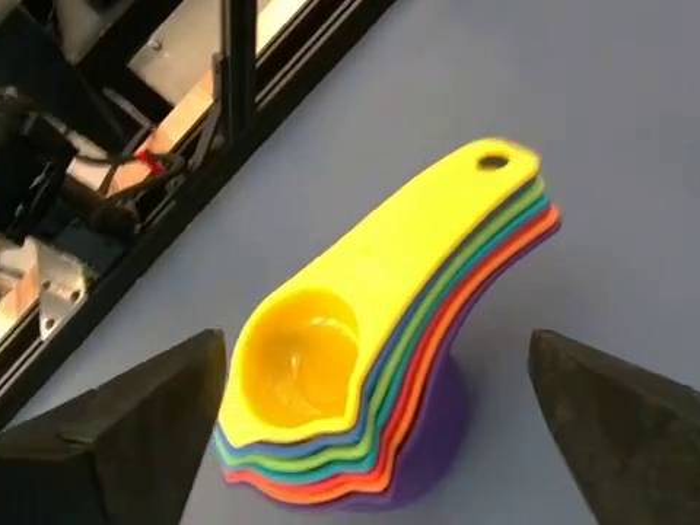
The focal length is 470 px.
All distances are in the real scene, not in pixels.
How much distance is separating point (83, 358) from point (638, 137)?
14.85 inches

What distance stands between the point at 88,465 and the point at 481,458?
15.0 centimetres

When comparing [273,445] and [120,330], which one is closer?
[273,445]

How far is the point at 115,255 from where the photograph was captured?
349 mm

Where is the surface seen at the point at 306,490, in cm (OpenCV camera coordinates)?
(-1.3, 7.0, 14.4)

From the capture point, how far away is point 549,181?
215mm

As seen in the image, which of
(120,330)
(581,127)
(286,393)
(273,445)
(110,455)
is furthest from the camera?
(120,330)

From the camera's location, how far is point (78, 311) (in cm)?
35.1

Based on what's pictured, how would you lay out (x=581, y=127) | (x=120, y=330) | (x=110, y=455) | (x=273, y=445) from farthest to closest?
(x=120, y=330) > (x=581, y=127) > (x=273, y=445) > (x=110, y=455)

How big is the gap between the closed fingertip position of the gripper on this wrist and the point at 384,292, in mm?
42

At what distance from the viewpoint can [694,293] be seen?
0.17 meters

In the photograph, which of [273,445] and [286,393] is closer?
[273,445]

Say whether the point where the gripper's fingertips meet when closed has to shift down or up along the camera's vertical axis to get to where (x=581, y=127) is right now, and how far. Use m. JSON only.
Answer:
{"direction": "up", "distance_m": 0.082}

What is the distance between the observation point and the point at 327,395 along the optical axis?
16.0 centimetres

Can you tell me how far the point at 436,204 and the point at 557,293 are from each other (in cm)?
6.9

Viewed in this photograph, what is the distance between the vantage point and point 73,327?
1.156 ft

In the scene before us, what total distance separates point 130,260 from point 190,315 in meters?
0.09

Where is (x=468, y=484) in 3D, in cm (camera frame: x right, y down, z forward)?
(4.3, 8.1, 17.2)

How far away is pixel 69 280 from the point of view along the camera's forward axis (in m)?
0.37

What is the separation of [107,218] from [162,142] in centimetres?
15.0

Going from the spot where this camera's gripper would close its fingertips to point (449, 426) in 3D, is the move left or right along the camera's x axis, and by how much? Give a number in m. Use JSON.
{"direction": "right", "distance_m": 0.029}

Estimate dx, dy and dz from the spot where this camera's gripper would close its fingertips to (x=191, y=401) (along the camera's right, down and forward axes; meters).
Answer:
(-0.036, 0.006, -0.024)

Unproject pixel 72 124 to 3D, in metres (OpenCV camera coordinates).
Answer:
(-0.390, -0.193, 0.647)

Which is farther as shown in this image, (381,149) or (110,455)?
(381,149)

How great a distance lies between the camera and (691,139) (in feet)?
0.62

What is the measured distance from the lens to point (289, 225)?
0.30 meters

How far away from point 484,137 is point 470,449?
0.15 meters
